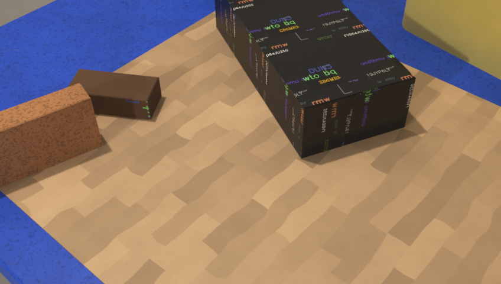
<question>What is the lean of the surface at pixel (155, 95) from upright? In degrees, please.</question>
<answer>around 0 deg</answer>
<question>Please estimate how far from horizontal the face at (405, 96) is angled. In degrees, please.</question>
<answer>around 90 deg</answer>
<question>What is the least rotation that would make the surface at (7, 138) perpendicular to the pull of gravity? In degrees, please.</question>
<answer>around 90 deg</answer>
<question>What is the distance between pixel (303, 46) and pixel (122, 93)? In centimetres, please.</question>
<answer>around 16 cm</answer>
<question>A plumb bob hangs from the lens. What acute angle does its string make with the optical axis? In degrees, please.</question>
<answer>around 46 deg</answer>
